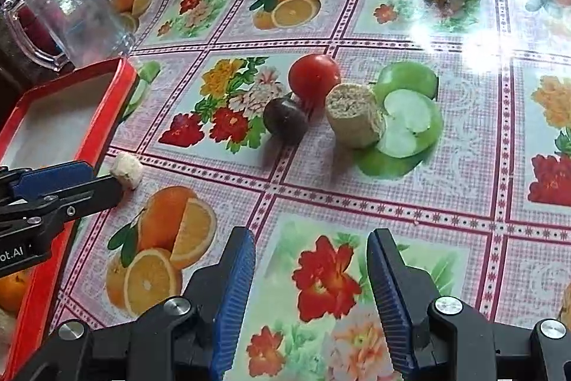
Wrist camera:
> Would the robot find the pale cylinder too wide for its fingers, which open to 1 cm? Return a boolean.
true
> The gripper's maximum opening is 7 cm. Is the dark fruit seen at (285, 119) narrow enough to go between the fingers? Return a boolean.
true
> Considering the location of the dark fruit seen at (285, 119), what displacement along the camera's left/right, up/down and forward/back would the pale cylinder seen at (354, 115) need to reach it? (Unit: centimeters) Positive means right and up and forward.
-4, 0, 3
